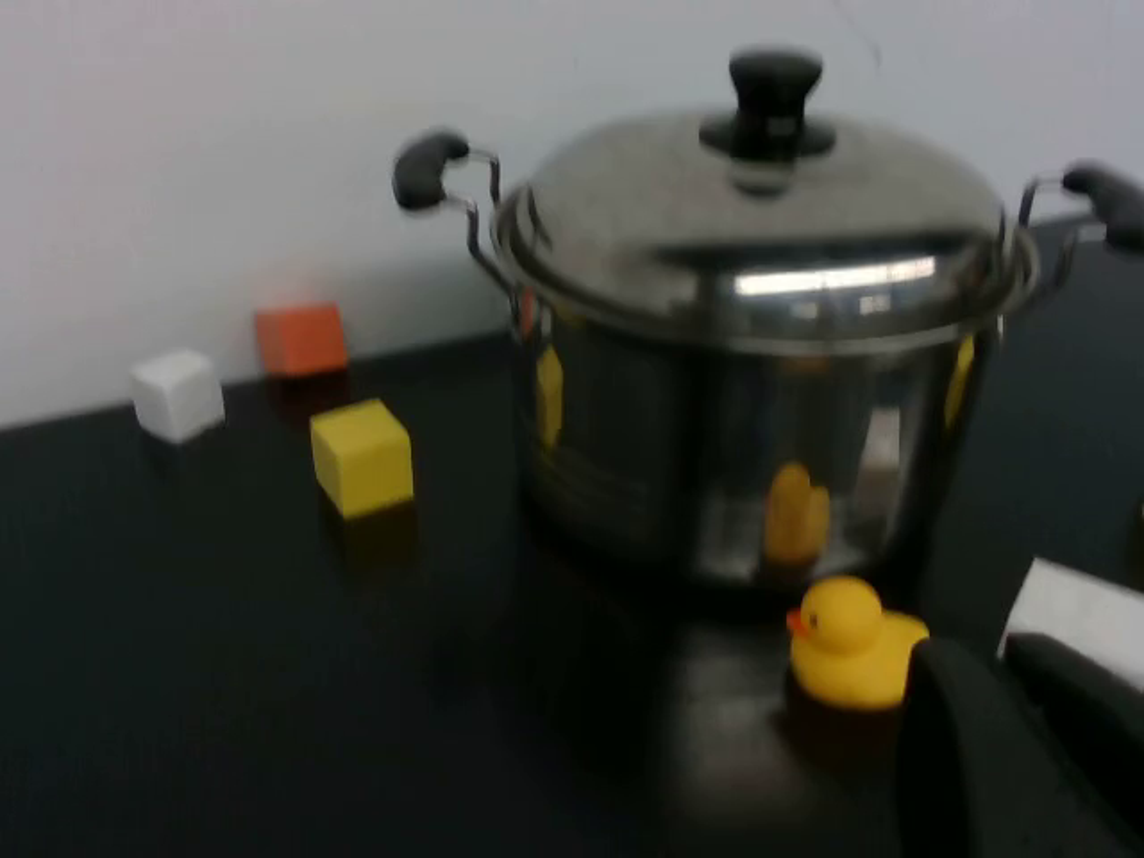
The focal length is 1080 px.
Q1. Would nudging the lid leftward in the camera's view give it more room from the orange cube at [299, 338]?
A1. no

Q2. In pixel coordinates where y counts downward from the top row, which of the lid or the white cube at [176, 392] has the larger y value?
A2. the white cube

Q3. If the image is given a quarter turn counterclockwise, would the yellow cube at [363, 456] end up above or below the lid?
A3. below

Q4. Suppose a radar at the camera lens pinged once. Would the echo off the orange cube at [299, 338] arrive after the echo off the lid?
A4. yes

Q5. If this photo were rotated 180 degrees, would the yellow cube at [363, 456] end up left of centre?
A5. no

Q6. If a lidar swept both from the same distance, which of the white cube at [176, 392] or the lid would it hit with more beams?
A6. the lid

